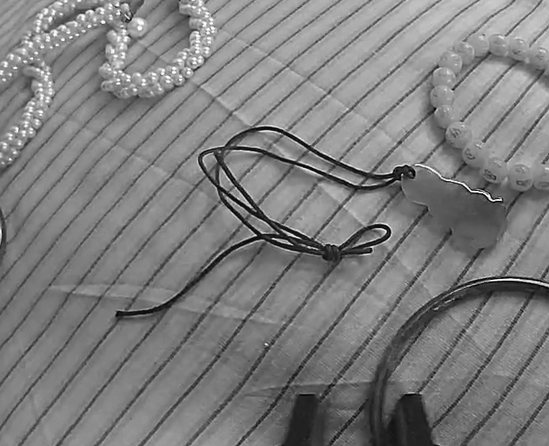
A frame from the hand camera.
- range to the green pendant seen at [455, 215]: 5.1 inches
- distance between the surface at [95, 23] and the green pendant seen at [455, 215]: 6.2 inches
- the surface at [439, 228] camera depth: 5.1 inches
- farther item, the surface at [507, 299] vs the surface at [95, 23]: the surface at [95, 23]
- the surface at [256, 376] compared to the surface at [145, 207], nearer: the surface at [256, 376]
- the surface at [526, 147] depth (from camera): 5.4 inches
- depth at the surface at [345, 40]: 6.5 inches
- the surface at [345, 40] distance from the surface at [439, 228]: 3.0 inches
